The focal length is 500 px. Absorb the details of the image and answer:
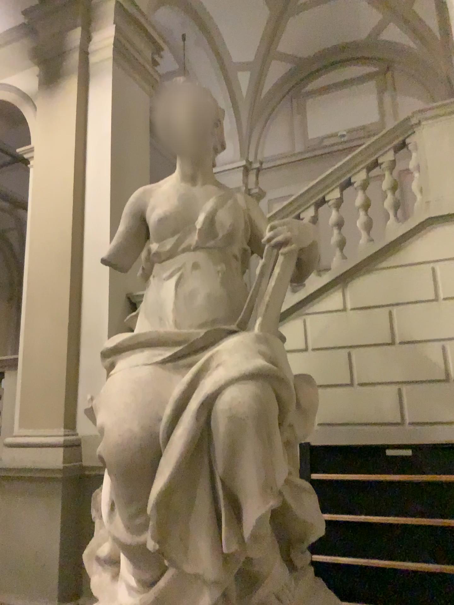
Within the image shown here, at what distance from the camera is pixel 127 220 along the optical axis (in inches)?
117

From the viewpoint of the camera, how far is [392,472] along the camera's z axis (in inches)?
127

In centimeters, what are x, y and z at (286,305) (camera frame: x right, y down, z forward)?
(50, 7, 422)

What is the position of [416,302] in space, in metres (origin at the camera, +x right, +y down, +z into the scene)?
(1.45, 0.05, 3.84)

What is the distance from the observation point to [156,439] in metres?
2.12

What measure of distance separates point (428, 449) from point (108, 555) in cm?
205

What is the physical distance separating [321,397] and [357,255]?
118 centimetres

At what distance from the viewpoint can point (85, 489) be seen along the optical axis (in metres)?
4.38

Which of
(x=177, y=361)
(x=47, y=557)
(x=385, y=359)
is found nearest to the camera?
(x=177, y=361)

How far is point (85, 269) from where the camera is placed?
15.8 ft

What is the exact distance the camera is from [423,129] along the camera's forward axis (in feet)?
13.5

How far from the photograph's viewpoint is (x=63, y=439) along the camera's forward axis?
14.4 ft

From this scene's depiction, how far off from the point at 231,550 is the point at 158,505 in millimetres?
329

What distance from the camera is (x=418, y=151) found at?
4.12 metres

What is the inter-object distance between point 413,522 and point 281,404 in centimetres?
157

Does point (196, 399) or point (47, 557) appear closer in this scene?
point (196, 399)

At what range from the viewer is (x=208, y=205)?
2.89 metres

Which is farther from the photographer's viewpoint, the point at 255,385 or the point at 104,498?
the point at 104,498

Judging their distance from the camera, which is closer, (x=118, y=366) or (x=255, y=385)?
(x=255, y=385)

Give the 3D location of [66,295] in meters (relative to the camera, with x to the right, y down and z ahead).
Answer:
(-1.51, -0.01, 4.76)

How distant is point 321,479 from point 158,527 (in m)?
1.75

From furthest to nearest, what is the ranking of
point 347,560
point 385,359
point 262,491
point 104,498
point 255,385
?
point 385,359
point 347,560
point 104,498
point 255,385
point 262,491

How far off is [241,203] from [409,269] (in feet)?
5.40
